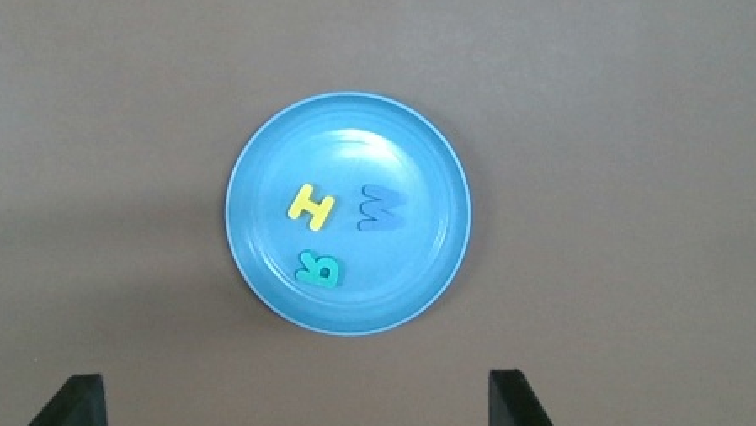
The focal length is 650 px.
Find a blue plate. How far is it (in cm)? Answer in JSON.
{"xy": [347, 196], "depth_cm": 54.1}
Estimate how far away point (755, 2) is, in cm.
52.8
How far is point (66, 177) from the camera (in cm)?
55.6
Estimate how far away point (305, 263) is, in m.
0.540
